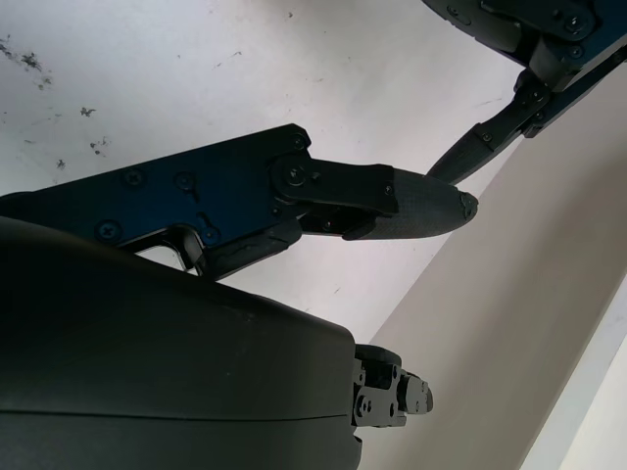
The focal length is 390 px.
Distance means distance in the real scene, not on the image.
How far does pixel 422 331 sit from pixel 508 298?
0.20 meters

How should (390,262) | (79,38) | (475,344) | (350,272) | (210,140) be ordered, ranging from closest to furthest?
(79,38)
(210,140)
(350,272)
(390,262)
(475,344)

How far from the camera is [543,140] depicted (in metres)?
0.83

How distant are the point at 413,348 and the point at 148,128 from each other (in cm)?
62.7

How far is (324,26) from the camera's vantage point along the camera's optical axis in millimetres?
285

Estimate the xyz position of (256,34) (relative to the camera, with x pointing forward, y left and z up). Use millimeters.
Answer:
(247, 42, 130)

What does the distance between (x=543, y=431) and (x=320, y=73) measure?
2.030 ft

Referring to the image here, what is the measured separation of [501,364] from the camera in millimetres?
716

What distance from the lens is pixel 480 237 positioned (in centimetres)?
77.0

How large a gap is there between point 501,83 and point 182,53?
52.3cm

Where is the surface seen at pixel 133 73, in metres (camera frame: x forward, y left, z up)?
(0.204, 0.100, 0.087)

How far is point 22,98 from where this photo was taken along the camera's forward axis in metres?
0.17

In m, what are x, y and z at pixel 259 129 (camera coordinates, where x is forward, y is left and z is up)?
(0.283, 0.046, 0.078)

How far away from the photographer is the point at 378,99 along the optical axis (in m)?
0.38

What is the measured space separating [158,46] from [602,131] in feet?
3.32

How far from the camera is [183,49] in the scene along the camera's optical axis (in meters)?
0.22

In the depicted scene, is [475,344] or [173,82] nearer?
[173,82]

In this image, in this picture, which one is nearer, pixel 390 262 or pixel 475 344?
pixel 390 262

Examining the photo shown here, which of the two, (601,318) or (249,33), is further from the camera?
(601,318)

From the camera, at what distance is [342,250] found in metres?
0.46

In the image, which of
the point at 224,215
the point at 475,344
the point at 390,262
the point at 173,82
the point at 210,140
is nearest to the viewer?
the point at 224,215

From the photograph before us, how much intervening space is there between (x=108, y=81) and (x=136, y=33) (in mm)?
29

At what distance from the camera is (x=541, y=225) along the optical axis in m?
0.81
